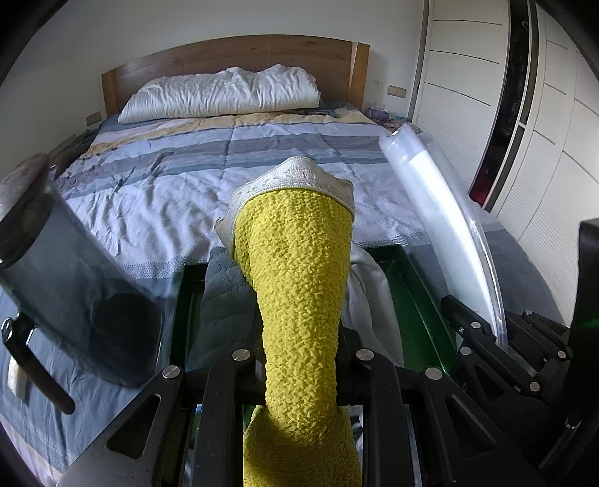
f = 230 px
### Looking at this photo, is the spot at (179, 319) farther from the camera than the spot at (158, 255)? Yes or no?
no

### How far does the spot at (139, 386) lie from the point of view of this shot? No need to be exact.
17 centimeters

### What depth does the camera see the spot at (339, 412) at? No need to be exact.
6 centimeters

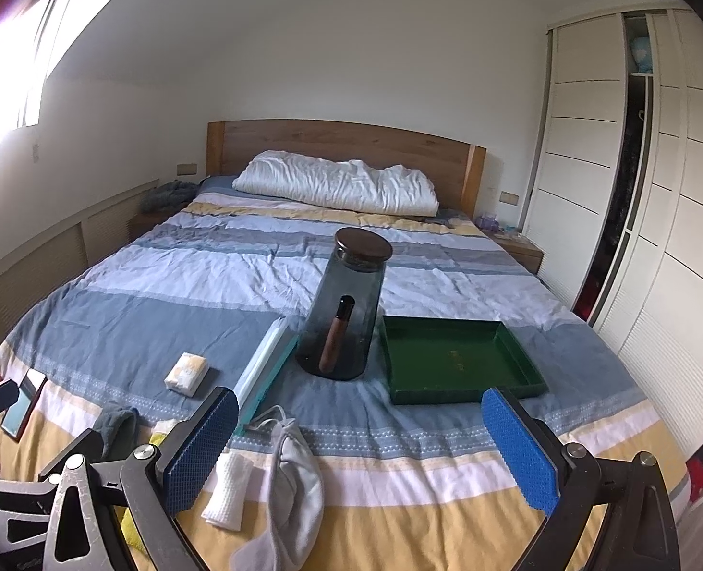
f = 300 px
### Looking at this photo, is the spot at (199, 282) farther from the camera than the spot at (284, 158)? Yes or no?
no

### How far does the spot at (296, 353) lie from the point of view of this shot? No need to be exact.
50 centimeters

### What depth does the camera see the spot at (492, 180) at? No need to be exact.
186 centimeters

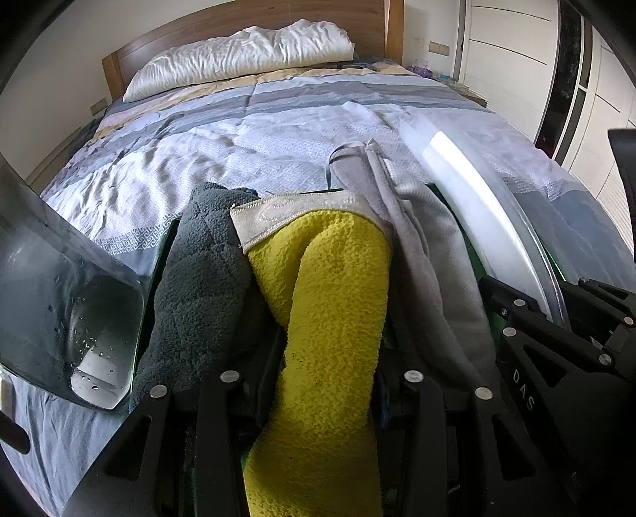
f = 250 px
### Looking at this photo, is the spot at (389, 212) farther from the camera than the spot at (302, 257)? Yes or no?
yes

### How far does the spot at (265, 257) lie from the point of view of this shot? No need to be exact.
11 centimeters

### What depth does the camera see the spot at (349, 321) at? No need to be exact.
9 centimeters

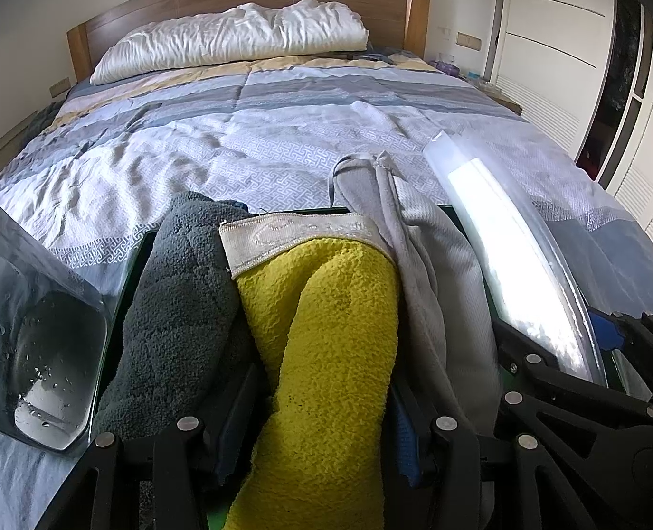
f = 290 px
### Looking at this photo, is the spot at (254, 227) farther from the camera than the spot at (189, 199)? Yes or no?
no

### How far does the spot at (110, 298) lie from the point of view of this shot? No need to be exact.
18 centimeters

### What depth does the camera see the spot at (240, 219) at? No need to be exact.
14 centimeters

